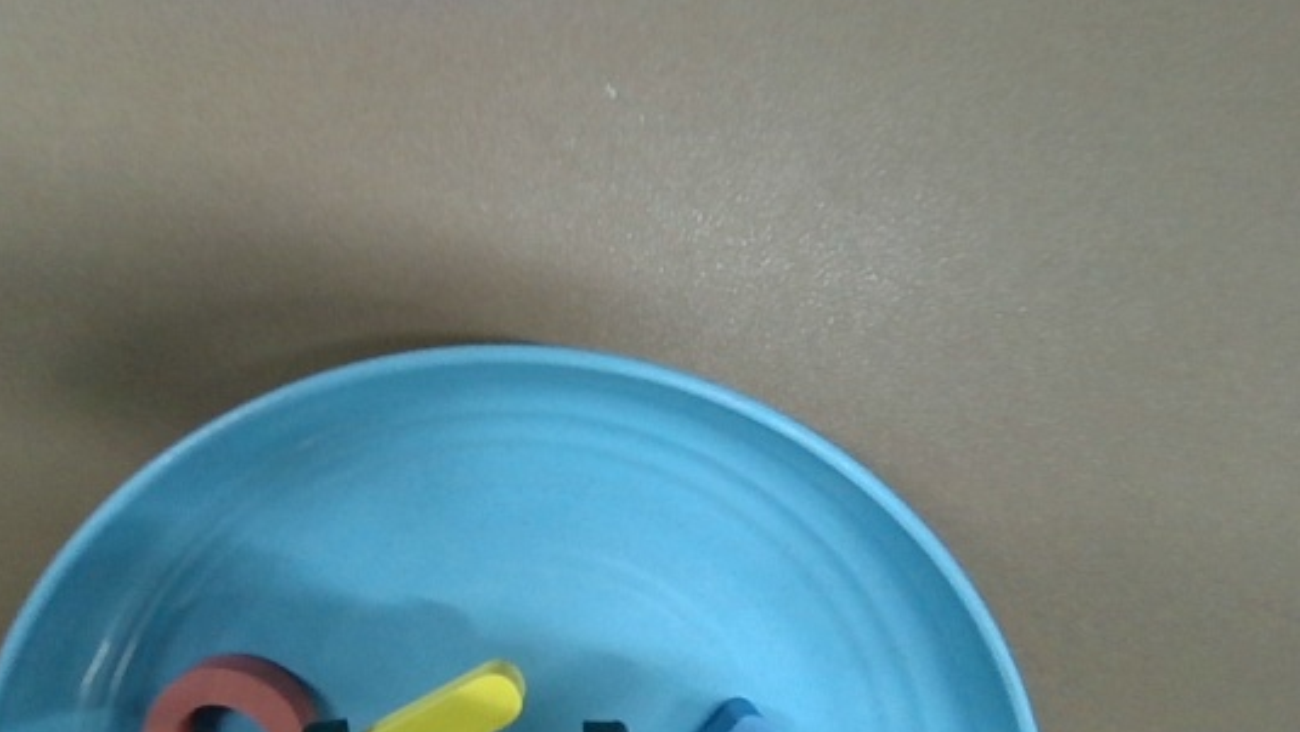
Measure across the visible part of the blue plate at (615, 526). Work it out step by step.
Physical size: about 17.0 cm
Opposite edges: (28, 602), (1017, 675)
Apparent size = sqrt((1017 - 28)^2 + (675 - 602)^2) = 992 px
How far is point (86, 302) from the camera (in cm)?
17.7
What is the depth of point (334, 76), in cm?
17.1
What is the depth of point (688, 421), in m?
0.166
